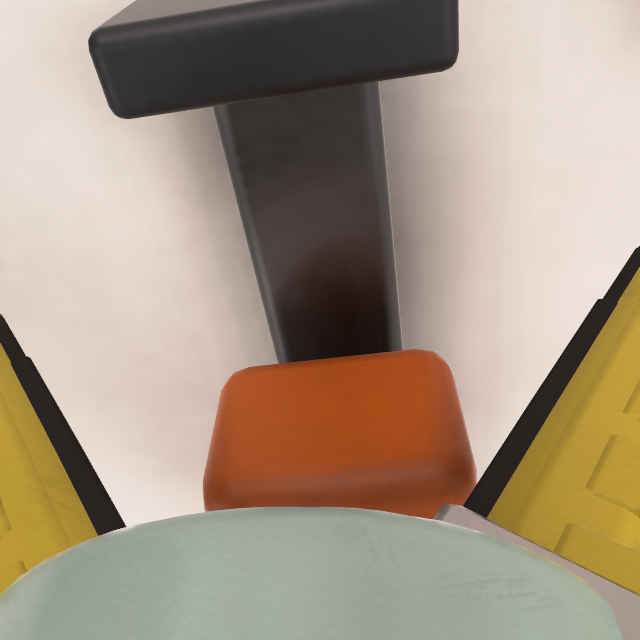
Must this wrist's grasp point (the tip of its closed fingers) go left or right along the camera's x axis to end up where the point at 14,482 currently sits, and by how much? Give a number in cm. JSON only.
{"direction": "left", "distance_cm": 3.7}

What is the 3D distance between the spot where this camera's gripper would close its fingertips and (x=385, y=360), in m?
0.02

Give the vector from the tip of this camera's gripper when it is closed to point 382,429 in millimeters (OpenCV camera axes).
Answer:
(13, 19, 1)

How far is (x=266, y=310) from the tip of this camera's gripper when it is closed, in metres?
0.04

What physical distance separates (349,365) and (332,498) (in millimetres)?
33

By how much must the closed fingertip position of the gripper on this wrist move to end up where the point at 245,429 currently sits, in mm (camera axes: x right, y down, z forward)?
(-14, 20, 7)

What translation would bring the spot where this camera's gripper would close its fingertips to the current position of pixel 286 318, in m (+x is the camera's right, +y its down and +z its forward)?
(-0.008, -0.003, 0.037)

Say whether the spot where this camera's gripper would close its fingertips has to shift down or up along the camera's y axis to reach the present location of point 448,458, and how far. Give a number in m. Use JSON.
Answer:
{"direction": "down", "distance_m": 0.023}

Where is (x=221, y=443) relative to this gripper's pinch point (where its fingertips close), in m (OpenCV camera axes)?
(-0.019, 0.023, 0.006)

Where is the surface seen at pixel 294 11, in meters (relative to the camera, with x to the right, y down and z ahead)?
(-0.004, -0.048, 0.093)

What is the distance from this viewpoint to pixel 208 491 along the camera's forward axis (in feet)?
0.39

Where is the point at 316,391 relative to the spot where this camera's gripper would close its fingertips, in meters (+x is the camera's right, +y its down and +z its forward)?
(0.000, 0.013, 0.012)

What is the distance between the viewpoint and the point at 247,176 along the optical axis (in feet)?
0.43

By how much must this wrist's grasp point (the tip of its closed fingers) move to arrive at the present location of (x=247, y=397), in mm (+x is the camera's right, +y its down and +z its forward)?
(-15, 14, 14)

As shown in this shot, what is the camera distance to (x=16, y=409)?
3.44 inches

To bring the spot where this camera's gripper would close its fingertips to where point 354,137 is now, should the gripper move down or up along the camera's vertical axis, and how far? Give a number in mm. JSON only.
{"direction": "up", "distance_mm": 41}

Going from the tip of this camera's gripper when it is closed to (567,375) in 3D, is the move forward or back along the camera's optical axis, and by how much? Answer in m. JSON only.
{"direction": "back", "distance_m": 0.038}

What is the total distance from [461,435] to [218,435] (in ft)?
0.16

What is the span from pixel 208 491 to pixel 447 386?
0.05 meters

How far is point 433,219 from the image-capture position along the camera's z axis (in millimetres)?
173
